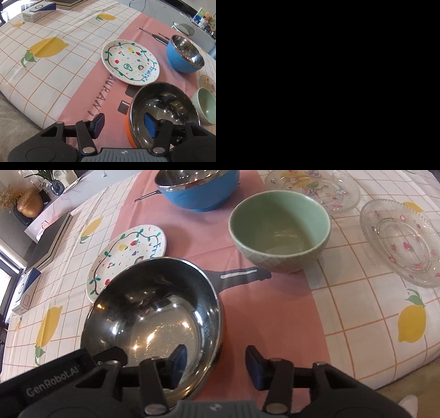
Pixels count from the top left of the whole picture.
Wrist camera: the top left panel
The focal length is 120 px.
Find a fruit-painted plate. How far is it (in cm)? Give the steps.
Position in the image: (130, 61)
Endpoints: (102, 47), (158, 77)
Size in the image = sqrt((158 - 102)^2 + (77 - 47)^2) = 64 px
True size: about 14.0 cm
Depth = focal length * true size / size in the image = 120 * 14.0 / 64 = 26.2 cm
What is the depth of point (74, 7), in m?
0.358
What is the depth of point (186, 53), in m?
0.318
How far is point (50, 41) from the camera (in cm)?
23.6
